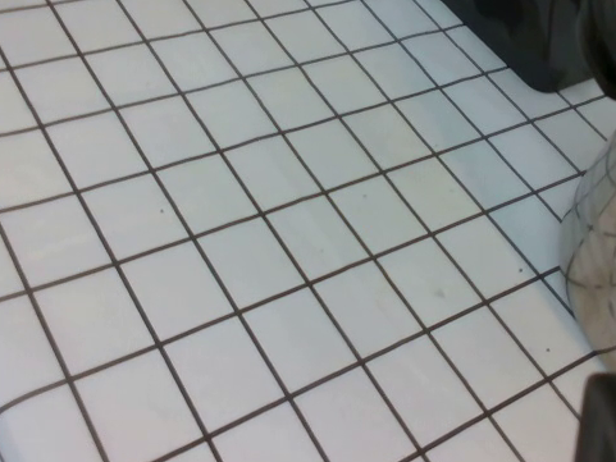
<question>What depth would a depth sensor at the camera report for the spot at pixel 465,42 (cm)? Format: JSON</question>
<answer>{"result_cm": 52.6}</answer>
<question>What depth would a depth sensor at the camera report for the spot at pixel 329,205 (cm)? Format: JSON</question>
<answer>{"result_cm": 41.5}</answer>
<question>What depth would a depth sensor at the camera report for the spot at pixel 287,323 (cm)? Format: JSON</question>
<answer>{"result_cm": 36.5}</answer>
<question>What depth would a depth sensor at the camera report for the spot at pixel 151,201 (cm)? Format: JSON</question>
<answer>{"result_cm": 39.2}</answer>
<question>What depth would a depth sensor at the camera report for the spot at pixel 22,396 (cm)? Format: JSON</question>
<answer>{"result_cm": 32.1}</answer>
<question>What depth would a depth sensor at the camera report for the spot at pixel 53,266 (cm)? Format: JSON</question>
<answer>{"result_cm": 35.9}</answer>
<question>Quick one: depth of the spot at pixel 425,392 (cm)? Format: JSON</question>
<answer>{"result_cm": 35.8}</answer>
